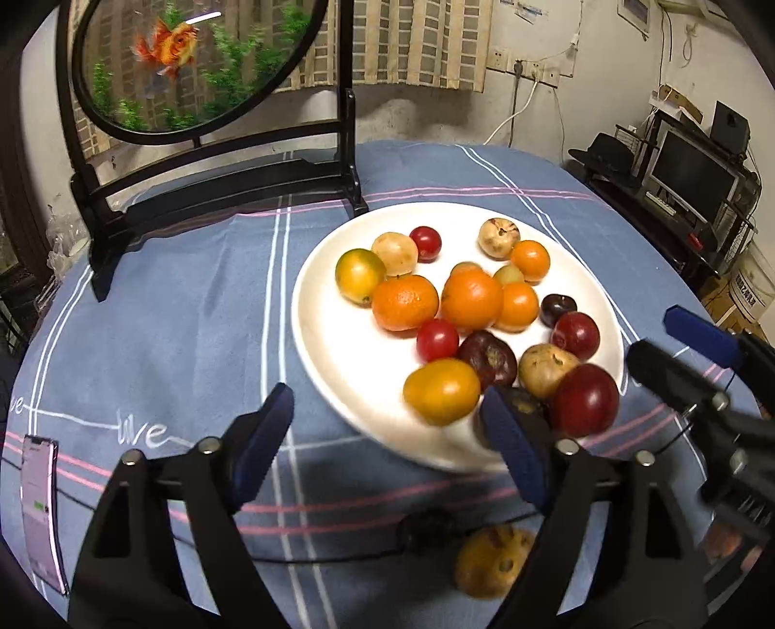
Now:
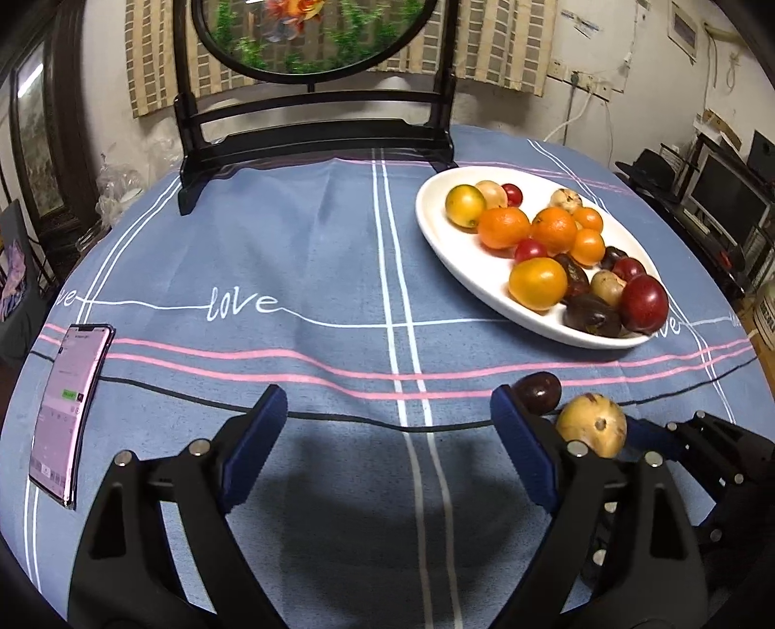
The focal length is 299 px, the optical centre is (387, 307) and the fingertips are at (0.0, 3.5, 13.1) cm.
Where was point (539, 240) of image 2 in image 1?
[448, 318]
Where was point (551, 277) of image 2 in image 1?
[457, 388]
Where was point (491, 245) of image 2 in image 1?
[388, 327]
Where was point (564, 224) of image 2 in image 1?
[482, 290]
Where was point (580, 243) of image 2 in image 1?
[508, 305]
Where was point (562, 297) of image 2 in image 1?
[474, 403]
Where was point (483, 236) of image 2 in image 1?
[378, 318]
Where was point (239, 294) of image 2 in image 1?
[133, 423]
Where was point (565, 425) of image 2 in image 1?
[461, 569]
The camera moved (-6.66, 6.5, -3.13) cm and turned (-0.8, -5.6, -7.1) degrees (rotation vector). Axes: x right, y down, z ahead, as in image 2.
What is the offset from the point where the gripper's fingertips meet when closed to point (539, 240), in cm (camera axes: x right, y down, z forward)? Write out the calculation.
In image 1: (448, 318)
Lens distortion: too large to triangulate
Depth by eye ≈ 23.1 cm
Right of the camera ≈ 13.2 cm
Down from the camera ≈ -5.8 cm
Offset = (right, down, depth) − fingertips = (13.2, -5.8, 23.1) − (0.0, 3.5, 13.1) = (13.2, -9.3, 10.0) cm
Between the fingers? no
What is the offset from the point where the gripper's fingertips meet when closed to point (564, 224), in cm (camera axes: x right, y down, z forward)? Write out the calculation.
In image 1: (482, 290)
Lens distortion: too large to triangulate
Depth by eye ≈ 21.9 cm
Right of the camera ≈ 15.4 cm
Down from the camera ≈ -7.2 cm
Offset = (right, down, depth) − fingertips = (15.4, -7.2, 21.9) − (0.0, 3.5, 13.1) = (15.4, -10.7, 8.8) cm
Between the fingers? no
